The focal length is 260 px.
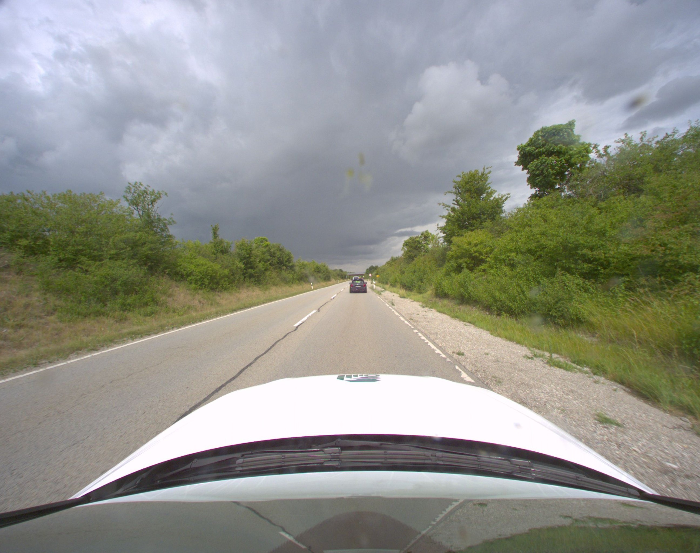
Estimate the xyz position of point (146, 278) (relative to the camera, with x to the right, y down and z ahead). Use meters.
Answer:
(-11.99, 0.22, 15.09)

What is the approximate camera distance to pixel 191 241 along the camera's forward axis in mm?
22530

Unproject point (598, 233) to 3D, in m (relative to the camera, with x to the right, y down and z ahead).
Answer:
(6.92, -1.17, 7.43)

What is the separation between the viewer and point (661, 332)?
467 centimetres

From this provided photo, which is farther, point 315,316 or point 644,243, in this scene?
point 315,316

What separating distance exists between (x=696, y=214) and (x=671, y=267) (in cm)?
187

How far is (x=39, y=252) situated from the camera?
36.4ft

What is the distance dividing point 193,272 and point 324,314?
38.8 ft

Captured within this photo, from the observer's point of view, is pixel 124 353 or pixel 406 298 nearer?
pixel 124 353

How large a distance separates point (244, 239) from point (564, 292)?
88.6 feet

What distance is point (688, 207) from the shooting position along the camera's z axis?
243 inches

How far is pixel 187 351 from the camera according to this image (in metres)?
5.65

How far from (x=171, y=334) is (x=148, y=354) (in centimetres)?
230

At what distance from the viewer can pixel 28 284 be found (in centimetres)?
937

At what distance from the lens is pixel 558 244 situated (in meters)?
8.14

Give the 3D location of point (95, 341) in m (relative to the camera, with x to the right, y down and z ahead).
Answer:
(-7.00, 1.77, 7.08)

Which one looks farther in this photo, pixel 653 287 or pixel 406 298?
pixel 406 298

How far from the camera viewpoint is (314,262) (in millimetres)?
77973

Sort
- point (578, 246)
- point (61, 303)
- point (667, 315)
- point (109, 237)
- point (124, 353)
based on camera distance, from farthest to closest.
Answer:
point (109, 237), point (61, 303), point (578, 246), point (124, 353), point (667, 315)

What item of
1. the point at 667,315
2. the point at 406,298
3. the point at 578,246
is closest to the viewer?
the point at 667,315

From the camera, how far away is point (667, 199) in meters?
6.94

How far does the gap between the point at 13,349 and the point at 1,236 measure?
694cm

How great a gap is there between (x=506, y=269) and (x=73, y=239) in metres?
18.8
